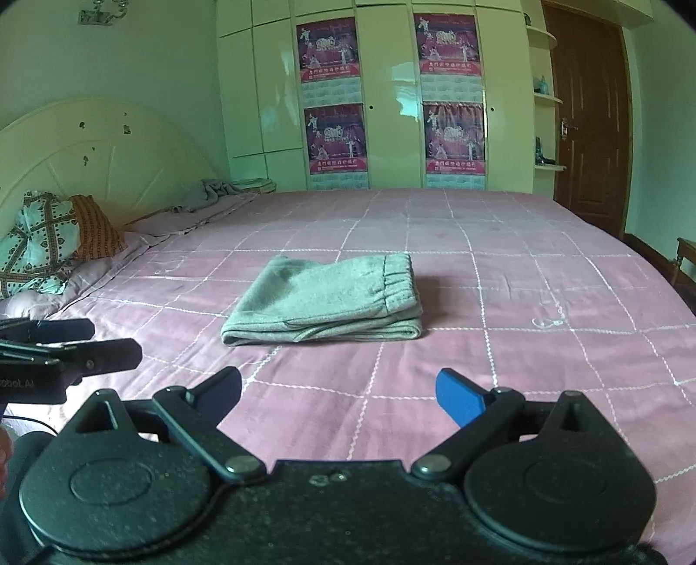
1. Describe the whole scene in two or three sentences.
A bed with a pink bedspread stitched in white lines fills most of the view, and a folded grey-green garment lies on it in front of a black gripper. Patterned and orange-brown cushions rest by the pale headboard on the left, where part of another black device is also visible. Behind the bed are pale yellow-green cupboards with four purple and red posters, and a brown door stands to the right.
2. I'd like to know the distance between the spot at pixel column 592, row 272 and the headboard at column 100, row 148. Use centimeters. Digits only.
183.0
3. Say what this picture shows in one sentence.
A black gripper faces a folded grey-green garment lying on a bed with a pink bedspread.
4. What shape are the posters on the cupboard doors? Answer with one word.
Rectangular
